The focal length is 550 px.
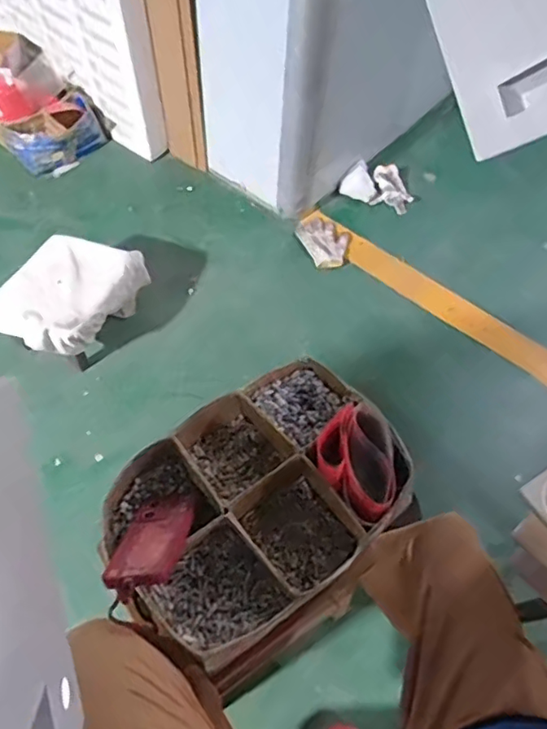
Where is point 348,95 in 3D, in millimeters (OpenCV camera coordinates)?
(240, -858, 1760)

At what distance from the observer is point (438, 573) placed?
66.5 centimetres

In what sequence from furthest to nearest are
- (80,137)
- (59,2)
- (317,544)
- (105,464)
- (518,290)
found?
(518,290), (80,137), (59,2), (105,464), (317,544)

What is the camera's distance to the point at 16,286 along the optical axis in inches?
50.65

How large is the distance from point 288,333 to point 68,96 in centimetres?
118.6

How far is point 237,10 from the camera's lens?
1339mm

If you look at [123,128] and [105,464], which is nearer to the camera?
[105,464]

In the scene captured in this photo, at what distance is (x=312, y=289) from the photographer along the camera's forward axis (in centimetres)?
158.4

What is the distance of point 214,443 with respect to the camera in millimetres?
827

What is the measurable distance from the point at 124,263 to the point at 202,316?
0.262 metres

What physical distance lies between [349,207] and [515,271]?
626 mm

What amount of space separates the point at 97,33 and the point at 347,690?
174.5cm

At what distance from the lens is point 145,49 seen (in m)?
1.547

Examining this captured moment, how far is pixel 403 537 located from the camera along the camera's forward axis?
814mm

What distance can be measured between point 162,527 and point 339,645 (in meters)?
0.554

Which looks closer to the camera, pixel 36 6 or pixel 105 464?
pixel 105 464

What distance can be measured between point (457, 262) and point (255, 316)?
79.2 centimetres

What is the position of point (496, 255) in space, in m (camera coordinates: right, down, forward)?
(0.721, -0.355, 1.786)

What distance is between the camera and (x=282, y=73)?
1378 millimetres

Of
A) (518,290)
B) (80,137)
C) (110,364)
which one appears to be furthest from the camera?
(518,290)

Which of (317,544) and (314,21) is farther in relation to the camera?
(314,21)

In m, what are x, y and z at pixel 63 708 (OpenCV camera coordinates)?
(-0.159, 0.262, 0.420)

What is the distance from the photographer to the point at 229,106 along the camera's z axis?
1592 millimetres
